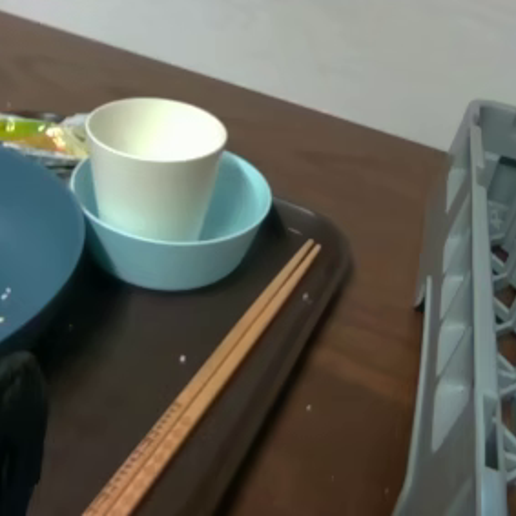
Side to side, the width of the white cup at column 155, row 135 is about 6.6 cm.
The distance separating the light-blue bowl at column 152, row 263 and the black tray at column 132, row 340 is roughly 4.3 cm.
